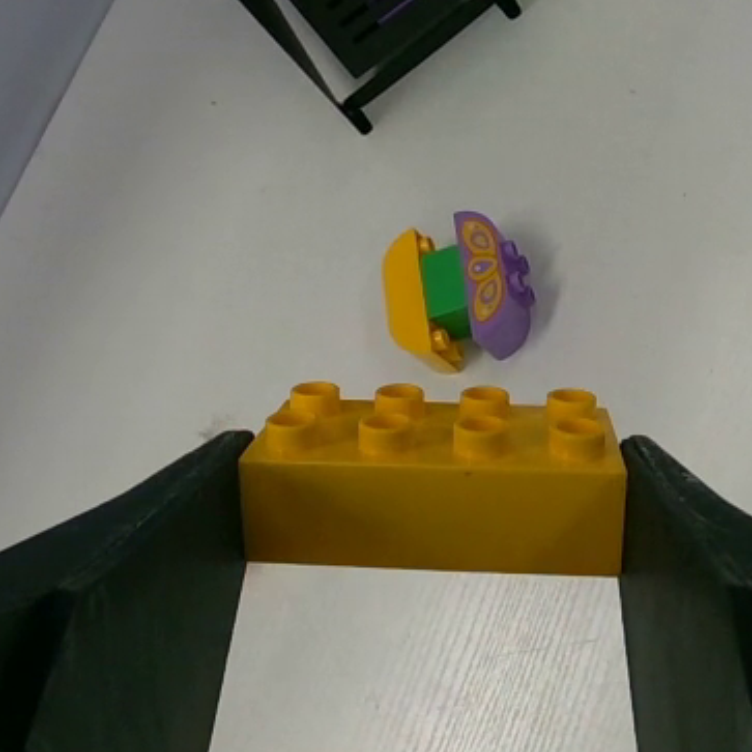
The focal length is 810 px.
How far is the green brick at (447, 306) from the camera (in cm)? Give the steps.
Physical size ≈ 4.0 cm
Edges: (439, 251), (453, 339)
Size in the image = √((453 − 439)² + (339 − 251)²) = 89 px
Distance = focal length × physical size ÷ size in the image = 810 × 4.0 ÷ 89 = 36.4 cm
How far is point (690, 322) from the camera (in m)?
0.341
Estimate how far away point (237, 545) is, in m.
0.134
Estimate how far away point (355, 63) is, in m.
0.415
